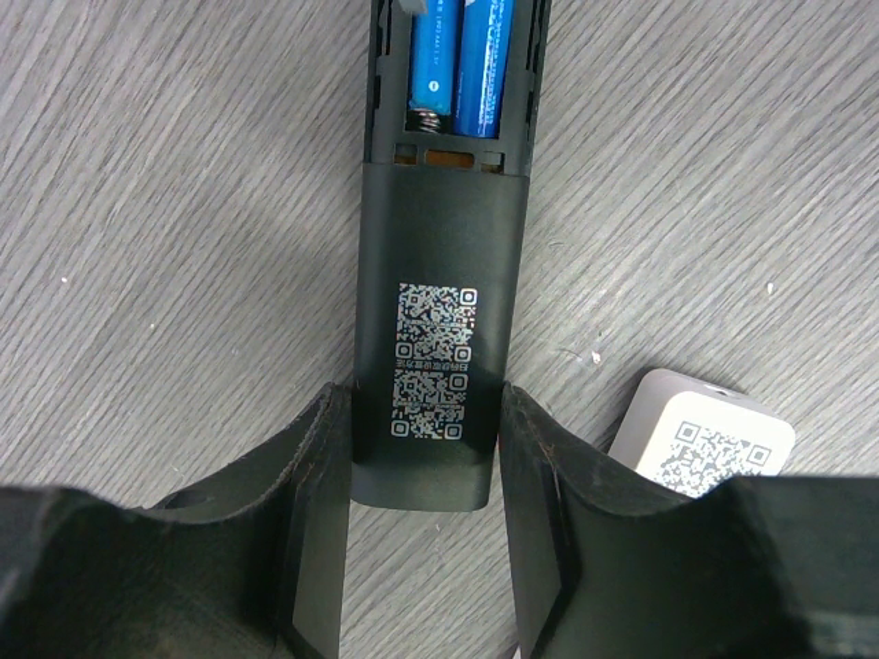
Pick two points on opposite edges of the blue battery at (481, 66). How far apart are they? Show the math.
Real span ≈ 1.0 cm
Edges: (459, 65), (505, 69)
Apparent span = √((505 − 459)² + (69 − 65)²) = 46 px
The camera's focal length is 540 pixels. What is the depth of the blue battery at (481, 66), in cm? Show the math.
Distance from the camera = focal length × real span ÷ apparent span = 540 × 1.0 ÷ 46 = 11.7 cm
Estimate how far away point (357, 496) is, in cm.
14.1
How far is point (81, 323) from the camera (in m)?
0.146
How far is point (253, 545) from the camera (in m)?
0.062
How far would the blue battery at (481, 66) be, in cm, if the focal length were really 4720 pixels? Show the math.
Distance from the camera = focal length × real span ÷ apparent span = 4720 × 1.0 ÷ 46 = 102.6 cm
